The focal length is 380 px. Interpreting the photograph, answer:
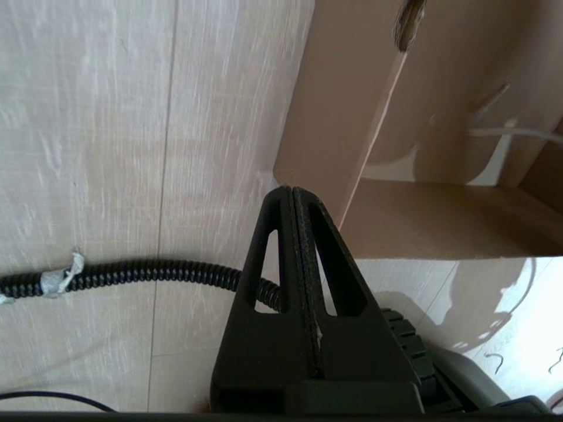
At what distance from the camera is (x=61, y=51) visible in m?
0.243

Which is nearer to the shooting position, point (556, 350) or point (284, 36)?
point (284, 36)

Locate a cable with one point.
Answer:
(58, 281)

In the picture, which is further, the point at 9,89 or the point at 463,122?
the point at 463,122

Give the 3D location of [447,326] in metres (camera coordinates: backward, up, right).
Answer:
(-0.603, -0.179, 0.256)

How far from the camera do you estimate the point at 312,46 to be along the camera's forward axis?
0.919 feet

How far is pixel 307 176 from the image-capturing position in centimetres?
27.5

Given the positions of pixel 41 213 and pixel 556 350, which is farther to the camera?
pixel 556 350

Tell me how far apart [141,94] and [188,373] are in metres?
0.349

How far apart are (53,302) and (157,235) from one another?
0.406 ft

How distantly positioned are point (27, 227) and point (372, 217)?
0.284m

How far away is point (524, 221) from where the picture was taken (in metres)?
0.382

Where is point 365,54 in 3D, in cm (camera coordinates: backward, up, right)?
(-21.6, 8.7, 4.6)

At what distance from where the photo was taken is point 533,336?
2.376 feet

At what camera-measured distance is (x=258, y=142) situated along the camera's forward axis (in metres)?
0.326

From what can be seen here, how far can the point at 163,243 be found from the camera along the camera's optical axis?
1.145 ft

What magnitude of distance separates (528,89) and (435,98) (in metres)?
0.104

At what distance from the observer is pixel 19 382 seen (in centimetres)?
39.1
